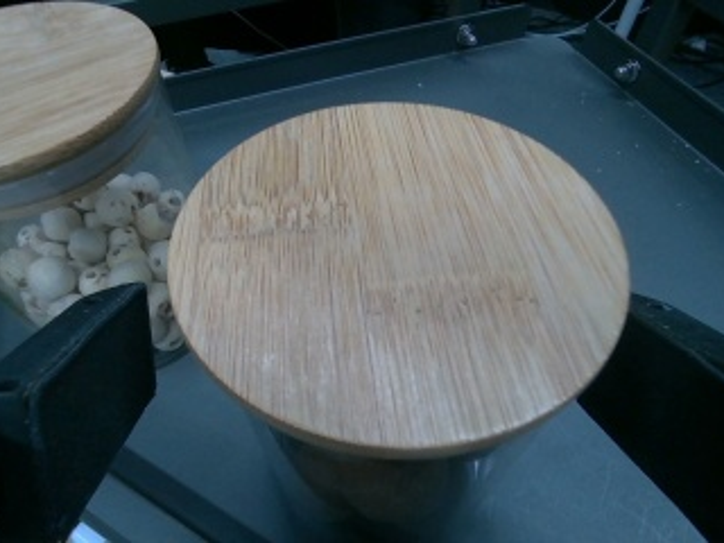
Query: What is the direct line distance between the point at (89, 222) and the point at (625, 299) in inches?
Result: 3.8 inches
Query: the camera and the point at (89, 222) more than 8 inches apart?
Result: no
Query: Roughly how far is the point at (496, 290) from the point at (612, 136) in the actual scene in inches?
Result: 7.1 inches
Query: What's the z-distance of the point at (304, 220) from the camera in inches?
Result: 2.9 inches
